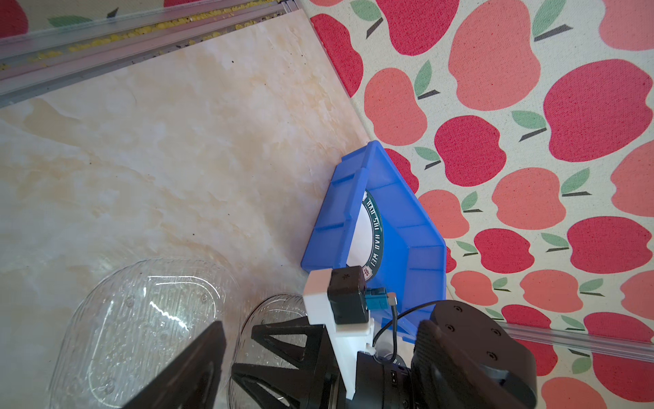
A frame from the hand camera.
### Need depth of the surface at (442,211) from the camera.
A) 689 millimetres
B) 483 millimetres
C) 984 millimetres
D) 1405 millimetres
A)

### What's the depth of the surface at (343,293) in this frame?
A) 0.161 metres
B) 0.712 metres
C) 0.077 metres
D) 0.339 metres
A)

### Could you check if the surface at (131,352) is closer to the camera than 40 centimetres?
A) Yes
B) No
A)

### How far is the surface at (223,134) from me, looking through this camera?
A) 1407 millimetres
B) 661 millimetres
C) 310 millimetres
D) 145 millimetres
C)

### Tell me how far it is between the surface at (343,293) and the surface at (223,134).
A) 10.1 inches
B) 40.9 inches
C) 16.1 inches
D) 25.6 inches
A)

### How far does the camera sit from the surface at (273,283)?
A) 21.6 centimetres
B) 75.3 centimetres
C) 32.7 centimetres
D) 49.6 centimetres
C)

